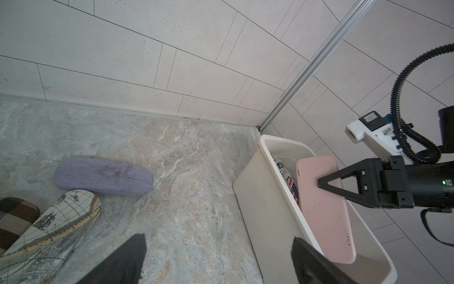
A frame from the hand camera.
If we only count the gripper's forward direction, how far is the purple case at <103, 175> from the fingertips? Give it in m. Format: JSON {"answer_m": 0.181}
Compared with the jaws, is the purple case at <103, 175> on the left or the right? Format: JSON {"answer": "left"}
